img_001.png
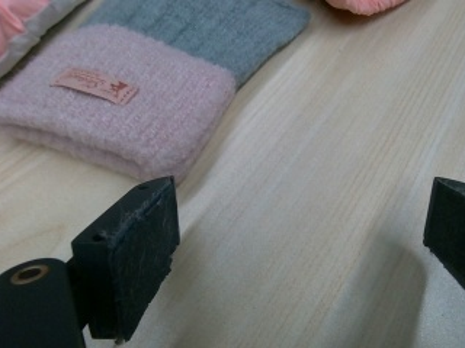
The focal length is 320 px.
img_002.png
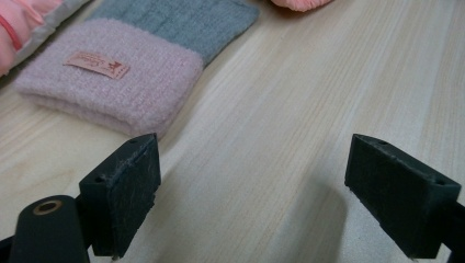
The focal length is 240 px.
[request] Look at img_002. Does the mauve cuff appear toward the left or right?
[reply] Left.
